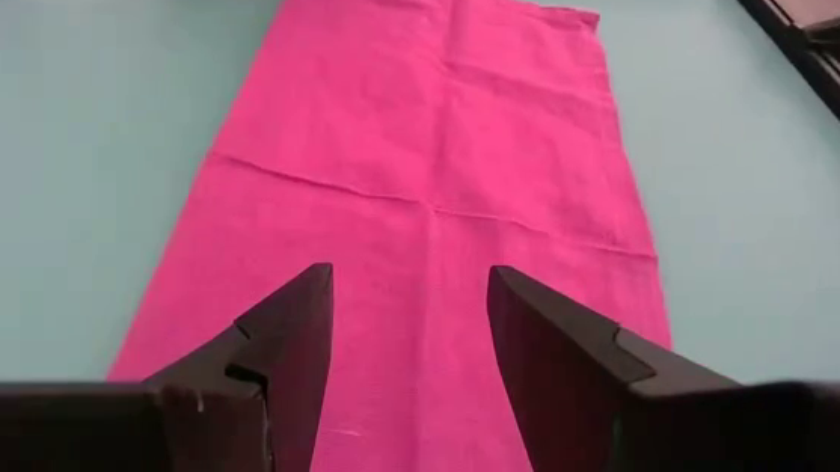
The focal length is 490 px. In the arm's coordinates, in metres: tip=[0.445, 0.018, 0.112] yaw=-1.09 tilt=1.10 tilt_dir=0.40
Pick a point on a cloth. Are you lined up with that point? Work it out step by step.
Cloth: at (415, 162)
Going straight down, the gripper lands at: (347, 426)
Error right in the image ≈ 0.031 m
Error up in the image ≈ 0.131 m
Image right, in the arm's axes = (cos(yaw), sin(yaw)) = (cos(-1.09), sin(-1.09)) = (0.462, -0.887)
Image up, in the arm's axes = (-sin(yaw), cos(yaw)) = (0.887, 0.462)
Move = error right · image right + error up · image up = 0.031 · (0.462, -0.887) + 0.131 · (0.887, 0.462) = (0.131, 0.033) m
New position = tip + move = (0.445, 0.018) + (0.131, 0.033) = (0.576, 0.051) m
Distance to move = √(0.131² + 0.033²) = 0.135 m
Lined up (within 0.02 m)? 0.135 ≥ 0.02, so no
